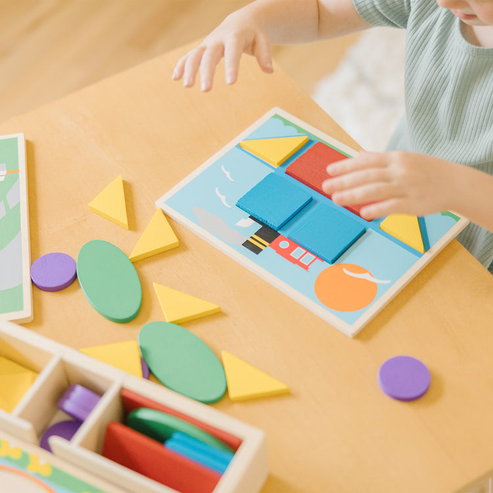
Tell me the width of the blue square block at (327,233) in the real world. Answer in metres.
Probably around 0.038 metres.
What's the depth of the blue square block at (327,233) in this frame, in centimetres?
I'd estimate 61.0 centimetres.
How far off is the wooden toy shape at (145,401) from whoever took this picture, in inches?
Approximately 20.3 inches.
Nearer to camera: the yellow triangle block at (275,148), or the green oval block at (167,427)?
The green oval block is closer to the camera.
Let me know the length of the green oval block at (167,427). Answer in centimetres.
It measures roughly 6.3 centimetres.
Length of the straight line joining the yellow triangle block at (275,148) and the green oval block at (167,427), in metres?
Best guess: 0.238 metres.
